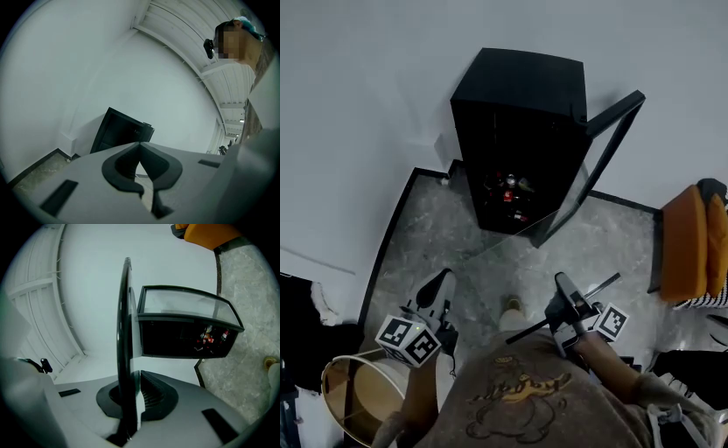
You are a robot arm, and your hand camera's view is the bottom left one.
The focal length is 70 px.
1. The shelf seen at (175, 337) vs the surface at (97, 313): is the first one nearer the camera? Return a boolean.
true
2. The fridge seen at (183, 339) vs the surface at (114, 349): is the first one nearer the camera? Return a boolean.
true
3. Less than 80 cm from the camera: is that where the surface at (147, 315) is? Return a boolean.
true
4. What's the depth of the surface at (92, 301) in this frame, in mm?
Roughly 781 mm.
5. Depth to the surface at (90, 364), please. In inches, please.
49.7 in.
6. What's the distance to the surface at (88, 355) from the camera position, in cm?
Somewhere near 147.4 cm.
